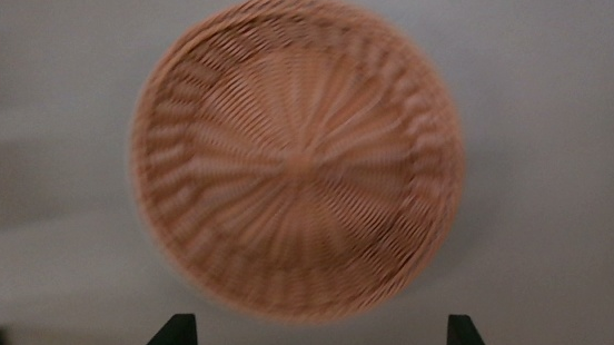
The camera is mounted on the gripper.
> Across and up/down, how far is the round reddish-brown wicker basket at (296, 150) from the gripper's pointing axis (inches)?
1.8 in left, 1.6 in up.
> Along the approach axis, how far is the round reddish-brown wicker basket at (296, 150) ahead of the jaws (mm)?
266 mm.
